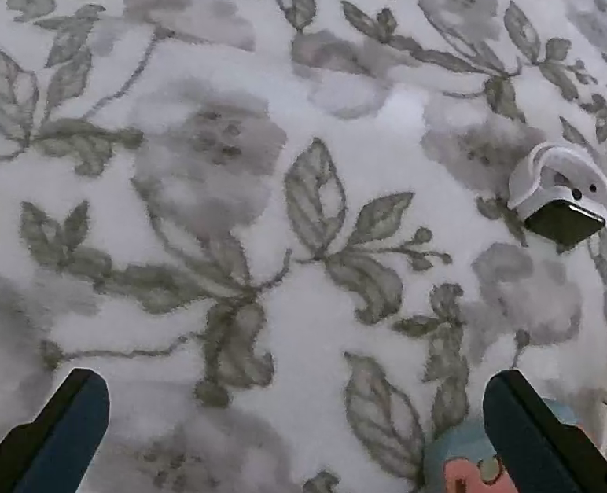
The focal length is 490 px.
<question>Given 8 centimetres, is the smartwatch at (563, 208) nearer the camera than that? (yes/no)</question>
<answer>no</answer>
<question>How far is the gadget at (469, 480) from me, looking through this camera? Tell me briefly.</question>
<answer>Somewhere near 15.7 centimetres.</answer>
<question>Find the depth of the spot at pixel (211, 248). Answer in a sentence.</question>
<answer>Its depth is about 18.1 centimetres.</answer>
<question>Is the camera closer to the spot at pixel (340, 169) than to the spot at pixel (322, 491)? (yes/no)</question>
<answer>no</answer>
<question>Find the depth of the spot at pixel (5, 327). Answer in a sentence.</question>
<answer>I'd estimate 15.4 centimetres.</answer>
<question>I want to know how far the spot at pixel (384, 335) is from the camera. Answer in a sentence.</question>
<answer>The camera is 18.7 centimetres from the spot at pixel (384, 335).</answer>
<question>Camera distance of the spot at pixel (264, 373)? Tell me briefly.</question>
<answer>17.2 centimetres, roughly.</answer>
